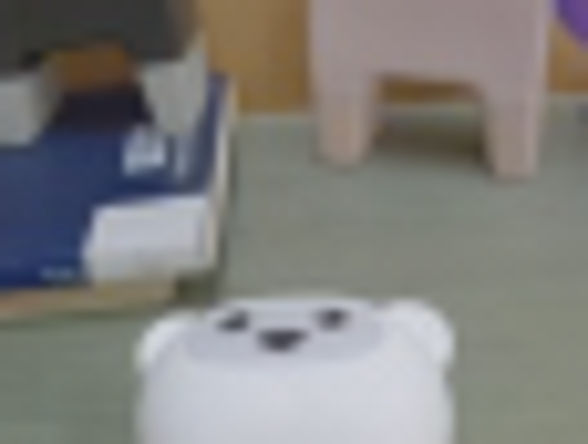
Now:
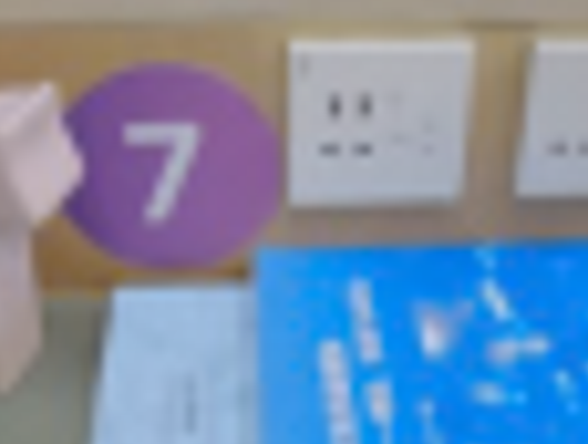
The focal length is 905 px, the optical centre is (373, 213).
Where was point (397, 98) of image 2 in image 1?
out of view
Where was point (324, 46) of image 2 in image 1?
out of view
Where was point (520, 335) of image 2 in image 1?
out of view
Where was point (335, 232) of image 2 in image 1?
out of view
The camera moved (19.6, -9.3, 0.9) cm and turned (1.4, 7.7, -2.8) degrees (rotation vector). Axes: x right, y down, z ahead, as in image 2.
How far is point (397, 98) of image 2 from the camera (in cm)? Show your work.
Match in image 1: out of view, so can't triangulate
Depth by eye ≈ 43.8 cm
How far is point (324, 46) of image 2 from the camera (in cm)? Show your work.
Match in image 1: out of view, so can't triangulate
Depth by eye ≈ 42.2 cm
